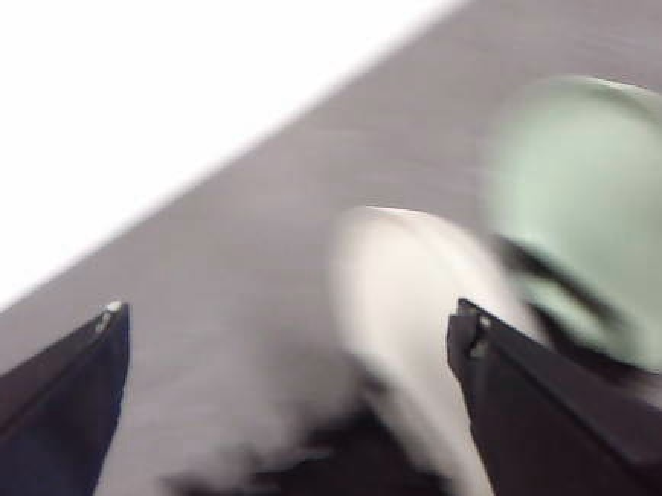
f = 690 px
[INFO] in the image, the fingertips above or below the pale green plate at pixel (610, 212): below
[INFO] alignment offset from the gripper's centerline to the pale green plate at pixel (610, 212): right 23.5 cm and down 12.8 cm
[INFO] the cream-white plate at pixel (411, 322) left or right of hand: right
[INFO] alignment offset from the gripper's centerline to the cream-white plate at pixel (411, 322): right 8.9 cm and down 20.9 cm
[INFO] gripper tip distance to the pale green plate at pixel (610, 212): 44.8 cm
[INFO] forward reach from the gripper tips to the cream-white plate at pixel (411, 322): 33.7 cm
